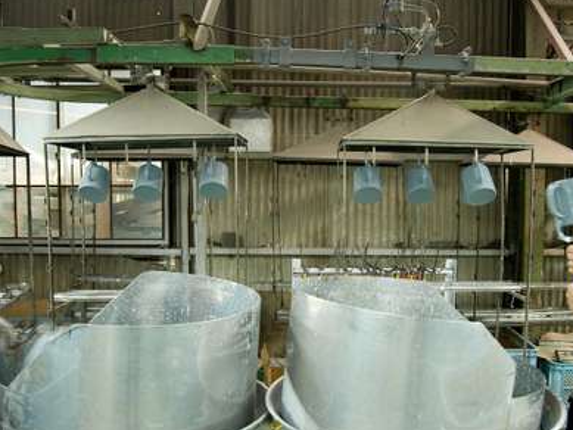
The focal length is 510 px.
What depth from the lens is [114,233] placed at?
4801mm

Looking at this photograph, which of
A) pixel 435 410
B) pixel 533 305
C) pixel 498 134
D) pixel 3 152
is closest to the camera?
pixel 435 410

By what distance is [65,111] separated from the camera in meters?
4.96

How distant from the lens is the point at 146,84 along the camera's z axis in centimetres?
263

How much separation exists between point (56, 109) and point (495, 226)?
13.8 feet

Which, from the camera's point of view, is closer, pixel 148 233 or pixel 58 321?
pixel 58 321

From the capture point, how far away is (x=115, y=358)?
1.13 metres

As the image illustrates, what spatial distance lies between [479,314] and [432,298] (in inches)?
89.7

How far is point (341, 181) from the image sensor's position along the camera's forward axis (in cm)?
475

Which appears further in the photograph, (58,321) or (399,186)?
(399,186)

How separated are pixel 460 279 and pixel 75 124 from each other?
3.65 meters

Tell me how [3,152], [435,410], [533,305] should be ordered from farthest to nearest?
[533,305] > [3,152] > [435,410]

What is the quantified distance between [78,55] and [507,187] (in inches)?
152

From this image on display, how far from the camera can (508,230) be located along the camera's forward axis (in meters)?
4.76

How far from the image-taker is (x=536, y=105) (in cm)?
343

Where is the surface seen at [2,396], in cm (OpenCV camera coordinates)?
(-69, 45, 128)

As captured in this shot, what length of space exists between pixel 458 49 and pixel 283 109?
179cm

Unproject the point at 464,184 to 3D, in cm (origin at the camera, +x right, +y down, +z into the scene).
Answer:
(86, -14, 241)

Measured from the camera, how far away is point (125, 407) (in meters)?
1.16

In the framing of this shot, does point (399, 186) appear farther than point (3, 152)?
Yes

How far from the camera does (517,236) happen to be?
4.60m

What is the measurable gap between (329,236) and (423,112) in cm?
241

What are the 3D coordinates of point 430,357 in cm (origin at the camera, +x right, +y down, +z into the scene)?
(32, 31, 109)
